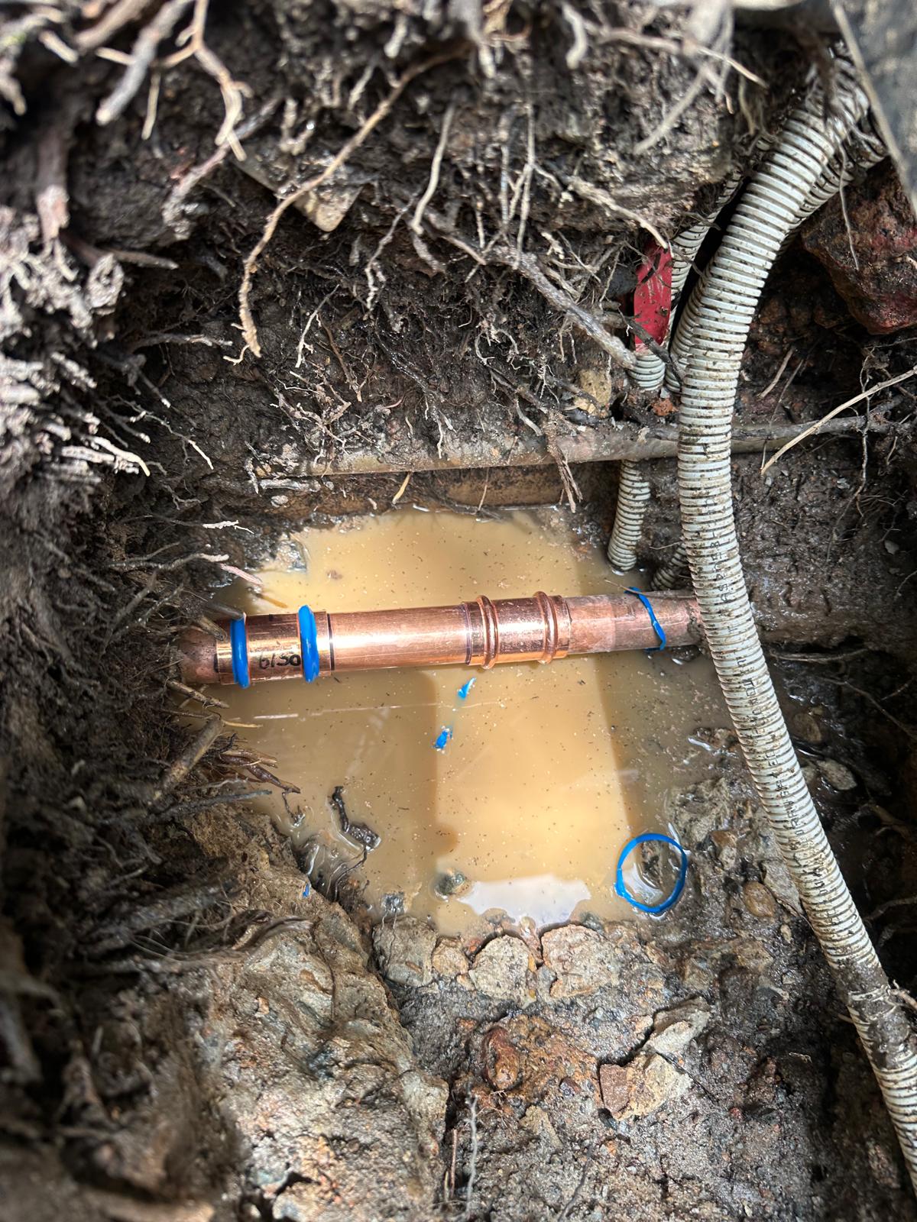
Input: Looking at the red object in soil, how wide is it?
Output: 1.7 cm
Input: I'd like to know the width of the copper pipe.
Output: 2.8 cm
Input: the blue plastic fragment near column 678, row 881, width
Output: 3.6 cm
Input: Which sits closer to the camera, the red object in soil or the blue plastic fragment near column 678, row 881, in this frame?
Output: the red object in soil
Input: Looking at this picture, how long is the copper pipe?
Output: 26.8 cm
